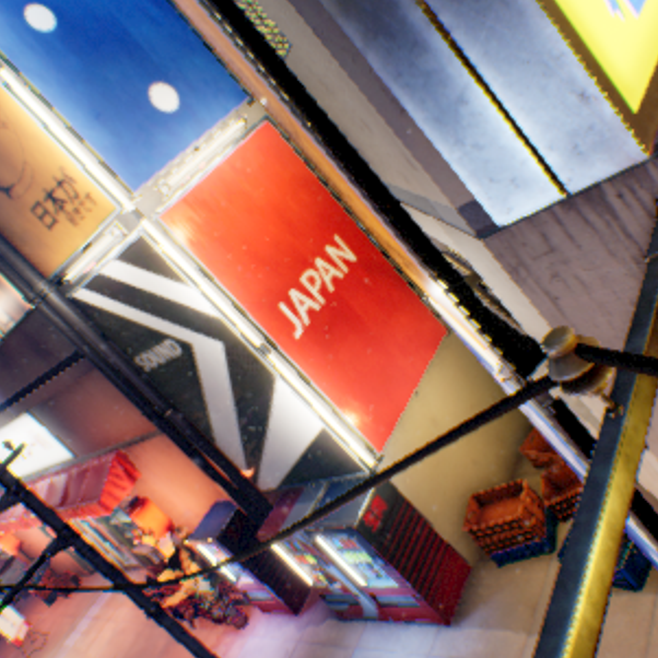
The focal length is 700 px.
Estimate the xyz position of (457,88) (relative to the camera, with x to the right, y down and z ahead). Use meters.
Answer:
(0.28, -0.52, 1.47)

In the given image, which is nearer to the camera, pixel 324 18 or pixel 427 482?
pixel 324 18

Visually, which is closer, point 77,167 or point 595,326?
point 595,326

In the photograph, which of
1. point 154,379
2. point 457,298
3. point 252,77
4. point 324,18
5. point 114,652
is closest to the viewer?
point 324,18

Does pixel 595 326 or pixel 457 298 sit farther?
pixel 457 298

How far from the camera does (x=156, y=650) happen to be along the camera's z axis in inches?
593

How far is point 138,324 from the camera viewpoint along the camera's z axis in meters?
9.78

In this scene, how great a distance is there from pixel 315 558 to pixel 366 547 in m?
1.25

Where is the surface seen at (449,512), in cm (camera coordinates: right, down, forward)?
(172, 260, 1023)

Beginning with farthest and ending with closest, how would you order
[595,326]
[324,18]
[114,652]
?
[114,652] → [595,326] → [324,18]

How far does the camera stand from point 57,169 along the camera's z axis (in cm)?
823

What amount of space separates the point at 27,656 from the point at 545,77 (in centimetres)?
2256

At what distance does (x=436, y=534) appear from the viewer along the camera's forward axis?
32.7 ft

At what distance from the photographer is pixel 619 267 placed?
2.63 m

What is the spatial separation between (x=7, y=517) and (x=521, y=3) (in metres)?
20.2

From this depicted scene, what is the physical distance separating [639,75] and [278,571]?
1194cm

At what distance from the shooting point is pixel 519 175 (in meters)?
1.55

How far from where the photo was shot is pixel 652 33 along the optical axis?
160cm

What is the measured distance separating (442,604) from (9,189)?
800 cm

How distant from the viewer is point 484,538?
10.0 metres

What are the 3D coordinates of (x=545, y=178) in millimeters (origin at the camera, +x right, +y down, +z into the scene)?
(474, -334, 1520)

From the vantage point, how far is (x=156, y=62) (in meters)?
9.03

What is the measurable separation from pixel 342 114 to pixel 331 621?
9.90 m
